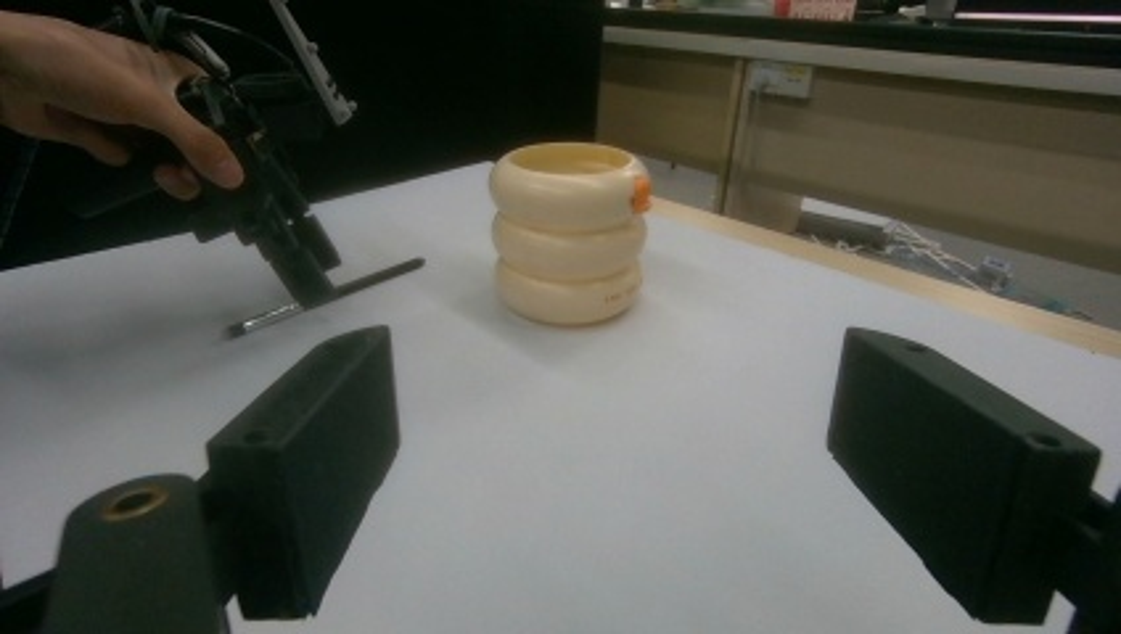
How wide does the hand have to open to take the holder @ (569, 239)? Give it in inches. Not visible? Then just say "skip".
4
